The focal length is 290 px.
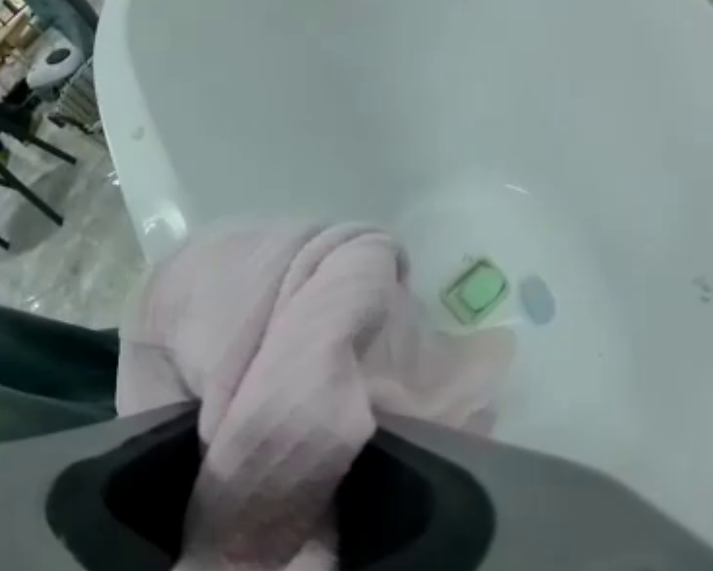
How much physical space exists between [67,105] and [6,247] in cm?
107.1

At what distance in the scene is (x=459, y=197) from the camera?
2.010 feet

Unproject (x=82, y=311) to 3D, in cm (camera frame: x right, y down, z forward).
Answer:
(-93.8, 11.6, 74.0)

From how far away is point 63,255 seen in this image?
0.790m

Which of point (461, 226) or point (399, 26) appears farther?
point (461, 226)

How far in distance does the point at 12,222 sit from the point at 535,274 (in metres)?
2.149

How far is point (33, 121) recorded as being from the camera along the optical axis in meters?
1.016

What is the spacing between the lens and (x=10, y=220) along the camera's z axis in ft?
2.759

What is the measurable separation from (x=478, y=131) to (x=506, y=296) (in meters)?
0.316

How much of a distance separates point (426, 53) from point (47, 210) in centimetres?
140.6

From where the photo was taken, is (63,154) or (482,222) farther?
(63,154)

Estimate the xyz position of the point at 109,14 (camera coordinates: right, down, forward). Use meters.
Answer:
(-0.184, -0.228, 0.126)

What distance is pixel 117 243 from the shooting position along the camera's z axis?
0.803 metres

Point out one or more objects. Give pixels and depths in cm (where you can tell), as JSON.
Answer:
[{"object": "cloth", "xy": [276, 336]}, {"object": "tub", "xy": [414, 26], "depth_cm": 38.5}]

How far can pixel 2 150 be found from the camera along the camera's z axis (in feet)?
3.141

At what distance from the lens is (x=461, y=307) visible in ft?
1.912

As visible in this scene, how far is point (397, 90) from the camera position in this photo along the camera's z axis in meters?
0.462

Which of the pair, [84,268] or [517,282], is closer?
[517,282]
